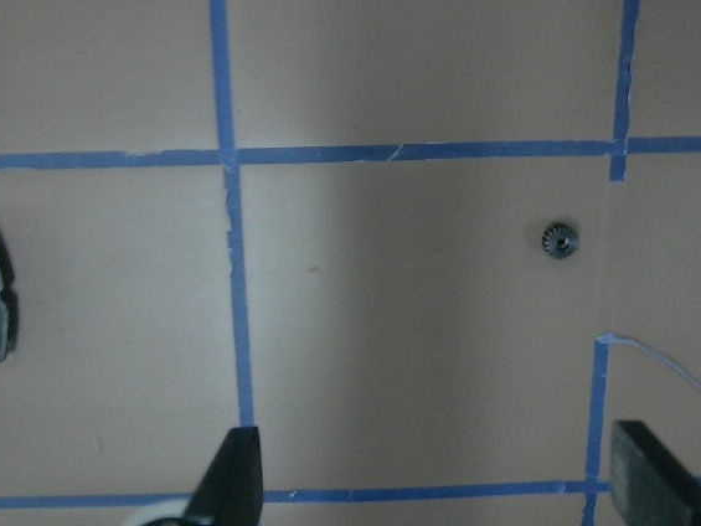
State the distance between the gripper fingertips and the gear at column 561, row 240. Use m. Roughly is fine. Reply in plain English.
The gear at column 561, row 240 is located 0.24 metres from the end effector's fingertips.
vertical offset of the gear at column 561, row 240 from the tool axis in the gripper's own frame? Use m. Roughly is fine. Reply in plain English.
For the arm to point straight at the gear at column 561, row 240, its up/down shift in the gripper frame is 0.03 metres up.
